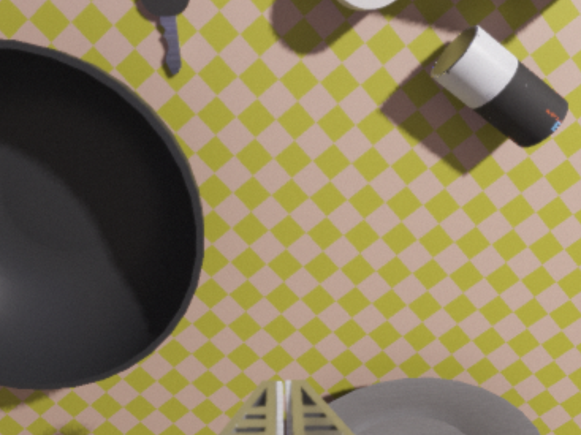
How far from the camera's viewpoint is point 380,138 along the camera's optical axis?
227 millimetres

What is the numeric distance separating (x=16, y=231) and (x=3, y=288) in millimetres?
27

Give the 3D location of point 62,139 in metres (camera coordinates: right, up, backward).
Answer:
(-0.102, 0.035, -0.221)

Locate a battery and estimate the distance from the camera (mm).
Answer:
(499, 87), 194 mm

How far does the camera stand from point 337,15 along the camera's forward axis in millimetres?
207

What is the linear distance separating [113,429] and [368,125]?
0.213 m

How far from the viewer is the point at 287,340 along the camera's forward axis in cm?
26.6

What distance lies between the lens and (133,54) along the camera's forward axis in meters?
0.211

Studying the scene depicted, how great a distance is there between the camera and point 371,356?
0.270 metres

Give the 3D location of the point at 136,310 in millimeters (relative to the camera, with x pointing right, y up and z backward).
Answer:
(-69, -41, -231)

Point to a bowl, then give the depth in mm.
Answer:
[13, 212], 233 mm

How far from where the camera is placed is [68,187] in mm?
229

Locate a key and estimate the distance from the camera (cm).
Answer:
[167,5], 20.1 cm

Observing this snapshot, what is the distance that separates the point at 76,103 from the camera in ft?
0.689

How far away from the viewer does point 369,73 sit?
8.51 inches
